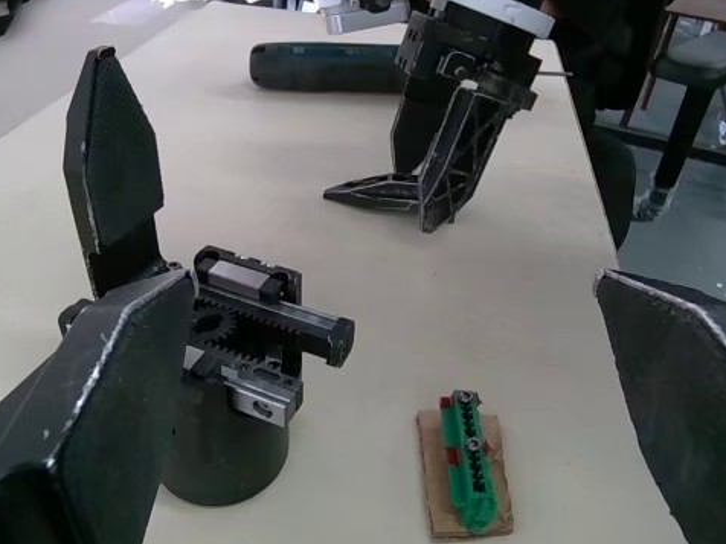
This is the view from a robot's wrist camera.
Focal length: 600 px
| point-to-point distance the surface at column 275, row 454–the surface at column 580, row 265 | 19.7 cm |
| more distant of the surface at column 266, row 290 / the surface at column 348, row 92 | the surface at column 348, row 92 |
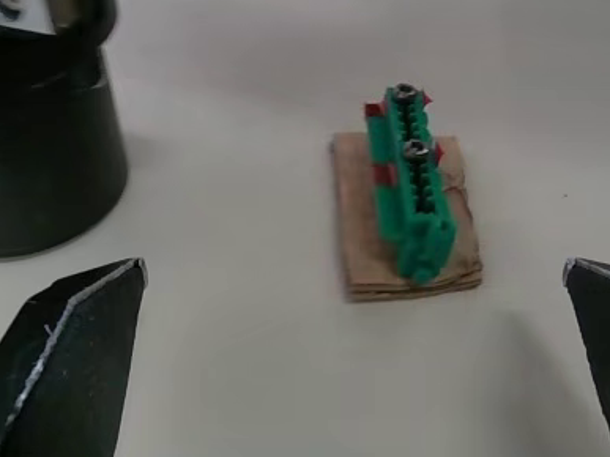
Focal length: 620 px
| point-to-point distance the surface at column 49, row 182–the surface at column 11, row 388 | 6.6 cm |
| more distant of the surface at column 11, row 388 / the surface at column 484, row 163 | the surface at column 484, row 163 |
